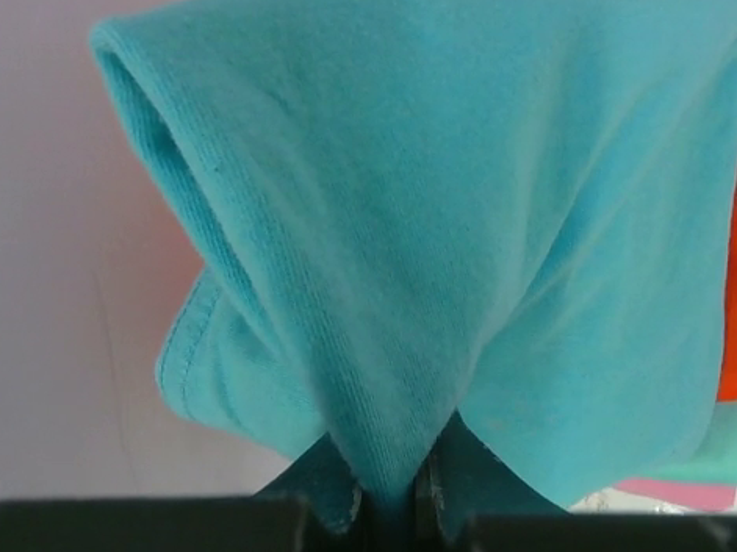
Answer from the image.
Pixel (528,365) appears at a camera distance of 16.4 centimeters.
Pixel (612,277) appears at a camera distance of 17.3 centimeters.
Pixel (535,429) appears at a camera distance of 17.2 centimeters.
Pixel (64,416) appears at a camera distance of 25.2 centimeters.
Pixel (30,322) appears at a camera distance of 24.0 centimeters.
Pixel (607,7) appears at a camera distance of 13.5 centimeters.
